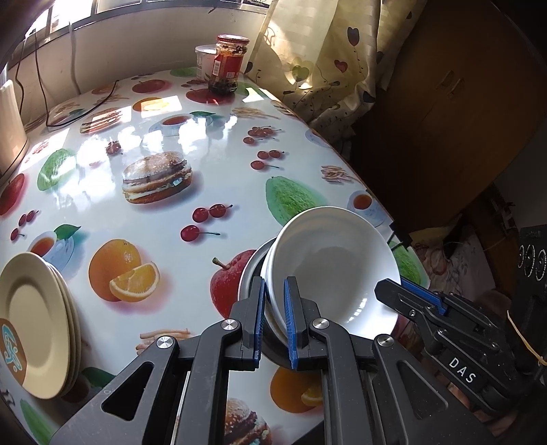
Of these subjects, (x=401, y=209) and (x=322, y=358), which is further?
(x=401, y=209)

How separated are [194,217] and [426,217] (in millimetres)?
1000

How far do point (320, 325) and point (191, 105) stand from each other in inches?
16.25

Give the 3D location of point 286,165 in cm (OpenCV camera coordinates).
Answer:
(2.3, -9.8, 30.8)

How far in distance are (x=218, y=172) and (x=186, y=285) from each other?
15.1 centimetres

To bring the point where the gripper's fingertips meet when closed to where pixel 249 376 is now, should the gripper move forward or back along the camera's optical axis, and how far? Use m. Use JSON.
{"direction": "forward", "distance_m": 0.026}

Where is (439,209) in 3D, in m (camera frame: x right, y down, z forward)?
(0.770, -0.092, 0.732)

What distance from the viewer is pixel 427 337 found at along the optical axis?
0.085m

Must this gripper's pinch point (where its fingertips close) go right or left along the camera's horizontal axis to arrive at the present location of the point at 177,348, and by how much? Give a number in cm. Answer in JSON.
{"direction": "left", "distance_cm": 3.5}

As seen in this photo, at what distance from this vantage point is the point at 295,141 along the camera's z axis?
347mm

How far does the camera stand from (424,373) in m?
0.043

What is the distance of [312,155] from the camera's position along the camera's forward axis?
338mm

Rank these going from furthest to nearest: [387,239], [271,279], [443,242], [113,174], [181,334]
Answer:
[443,242], [387,239], [113,174], [181,334], [271,279]

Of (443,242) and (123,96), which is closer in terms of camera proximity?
(123,96)

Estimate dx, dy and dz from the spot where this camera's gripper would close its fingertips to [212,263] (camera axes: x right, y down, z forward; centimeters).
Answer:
(-5.9, -0.1, 7.2)

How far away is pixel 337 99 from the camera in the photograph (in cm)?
55.1

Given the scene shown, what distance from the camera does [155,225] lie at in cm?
20.2

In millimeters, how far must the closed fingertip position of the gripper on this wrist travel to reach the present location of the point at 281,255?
21

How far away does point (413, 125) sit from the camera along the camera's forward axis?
68.6 cm

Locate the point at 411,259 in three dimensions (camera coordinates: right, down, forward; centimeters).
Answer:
(23.1, 5.1, 29.1)

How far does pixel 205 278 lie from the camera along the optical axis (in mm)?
193

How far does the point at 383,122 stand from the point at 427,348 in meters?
1.004

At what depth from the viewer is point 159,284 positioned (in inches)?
6.87

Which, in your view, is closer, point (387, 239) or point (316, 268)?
point (316, 268)

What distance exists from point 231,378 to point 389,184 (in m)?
1.012

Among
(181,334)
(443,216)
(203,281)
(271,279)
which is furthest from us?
(443,216)

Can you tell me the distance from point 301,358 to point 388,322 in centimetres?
11.0
